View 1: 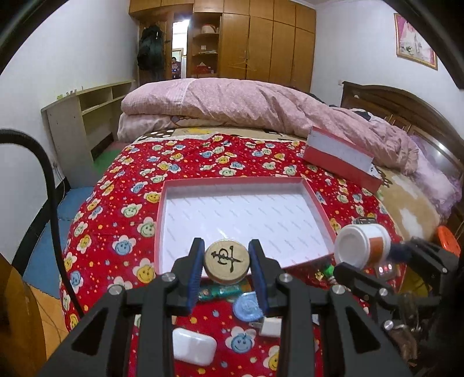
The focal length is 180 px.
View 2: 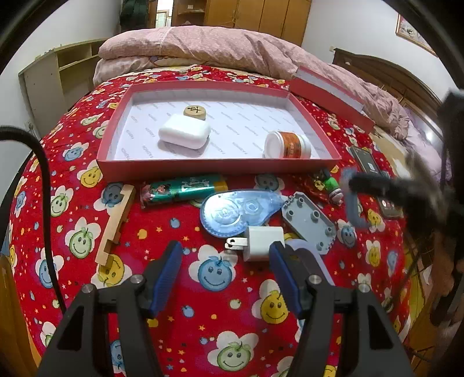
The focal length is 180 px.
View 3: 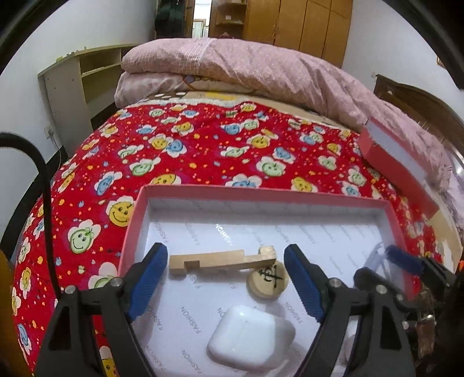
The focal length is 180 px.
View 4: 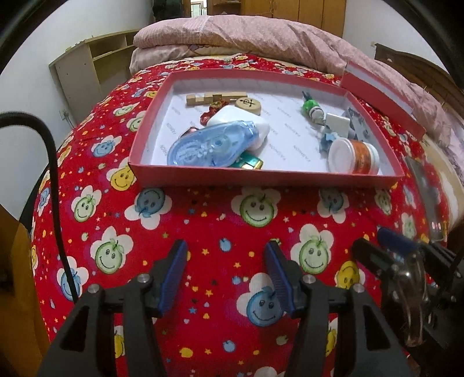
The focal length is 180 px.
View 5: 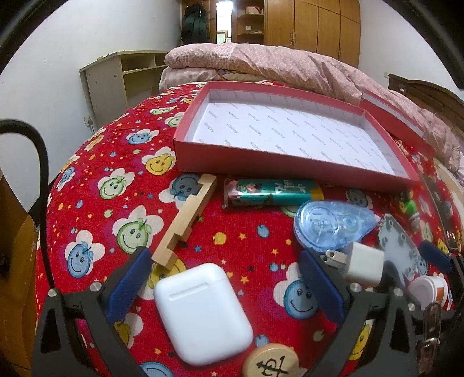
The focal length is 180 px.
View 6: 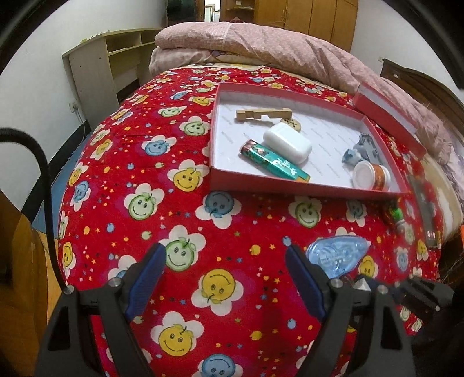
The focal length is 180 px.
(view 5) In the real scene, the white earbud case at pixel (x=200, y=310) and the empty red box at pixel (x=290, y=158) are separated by 0.111 m, point to point.
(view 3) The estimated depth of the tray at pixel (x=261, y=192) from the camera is 0.143 m.
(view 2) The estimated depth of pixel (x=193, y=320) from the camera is 0.109 m.
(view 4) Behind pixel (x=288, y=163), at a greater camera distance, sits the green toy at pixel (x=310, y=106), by 0.025 m.
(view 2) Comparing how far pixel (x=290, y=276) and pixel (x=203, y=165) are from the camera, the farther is pixel (x=203, y=165).
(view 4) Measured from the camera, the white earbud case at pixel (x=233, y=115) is 0.157 m away.
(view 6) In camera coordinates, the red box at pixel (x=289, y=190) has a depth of 0.155 m.
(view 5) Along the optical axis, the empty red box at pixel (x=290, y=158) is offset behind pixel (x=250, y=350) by 0.048 m.
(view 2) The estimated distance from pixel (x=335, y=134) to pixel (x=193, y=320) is 0.376 m.
